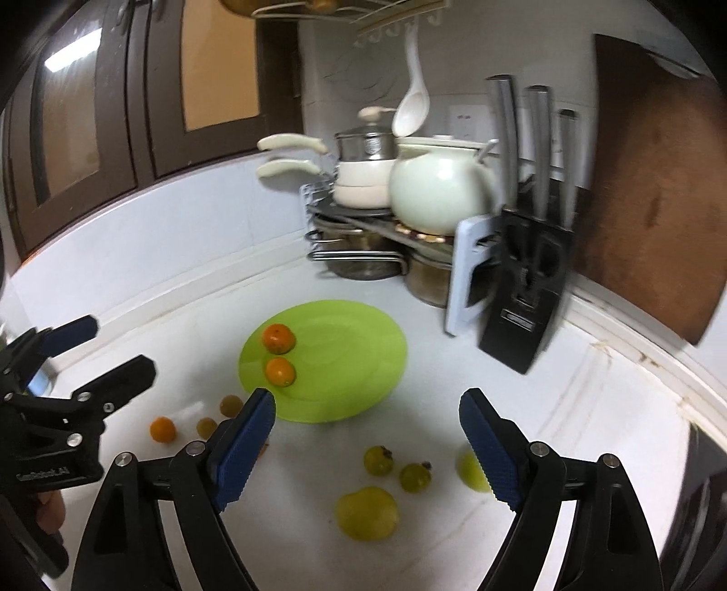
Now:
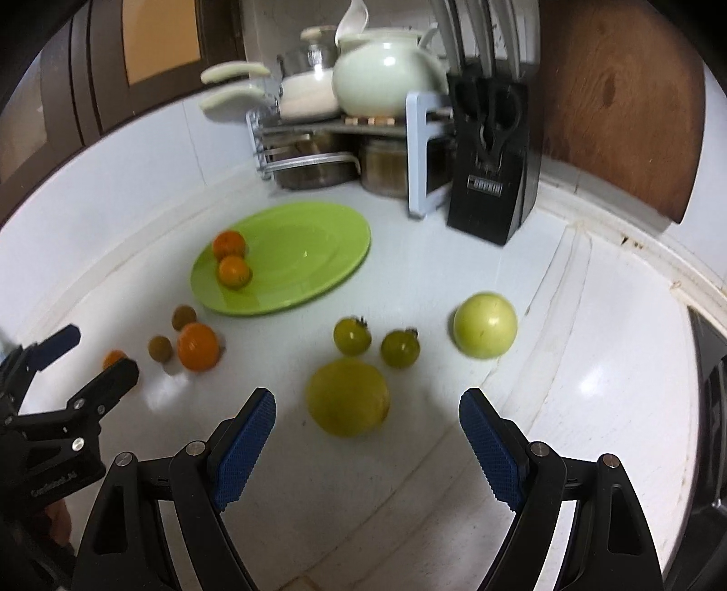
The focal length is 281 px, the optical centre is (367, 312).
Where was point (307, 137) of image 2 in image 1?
[358, 231]
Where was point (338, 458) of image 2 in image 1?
[352, 550]
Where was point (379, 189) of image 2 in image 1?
[420, 295]
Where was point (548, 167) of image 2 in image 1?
[582, 284]
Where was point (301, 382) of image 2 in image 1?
[331, 487]
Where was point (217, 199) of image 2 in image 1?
[266, 267]
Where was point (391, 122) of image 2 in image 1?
[440, 239]
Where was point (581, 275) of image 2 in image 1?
[590, 404]
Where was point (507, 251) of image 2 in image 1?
[529, 379]
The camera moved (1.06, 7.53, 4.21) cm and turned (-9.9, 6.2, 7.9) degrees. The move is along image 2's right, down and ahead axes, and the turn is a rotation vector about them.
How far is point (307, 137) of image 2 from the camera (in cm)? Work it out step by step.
Same point in image 1: (358, 231)
Lens distortion: too large to triangulate
Depth ≈ 38.0 cm
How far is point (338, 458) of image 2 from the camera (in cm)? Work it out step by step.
Same point in image 1: (352, 550)
Lens distortion: too large to triangulate
Depth ≈ 16.0 cm
